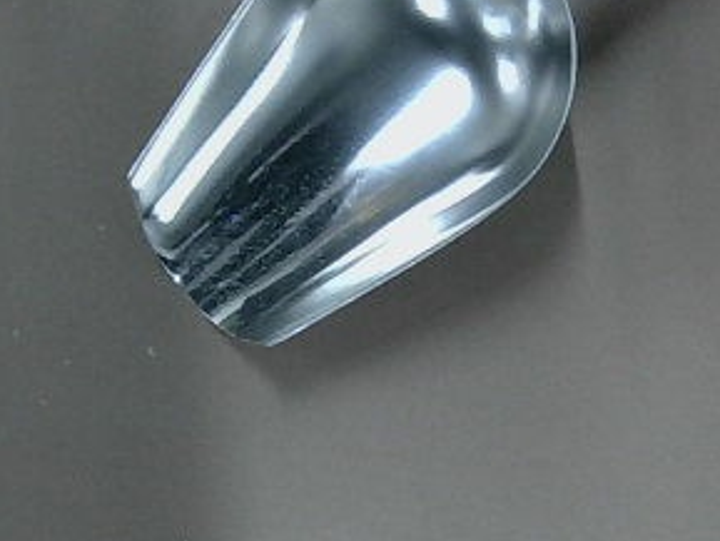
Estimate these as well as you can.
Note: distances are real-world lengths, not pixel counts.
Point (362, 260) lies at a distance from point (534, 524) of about 10.0 cm.
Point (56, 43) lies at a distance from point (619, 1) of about 18.1 cm.
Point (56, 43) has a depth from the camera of 38.4 cm.
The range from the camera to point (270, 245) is 35.4 cm.
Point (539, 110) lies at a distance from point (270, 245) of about 9.0 cm.
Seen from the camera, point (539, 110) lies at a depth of 33.3 cm.
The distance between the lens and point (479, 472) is 36.1 cm.
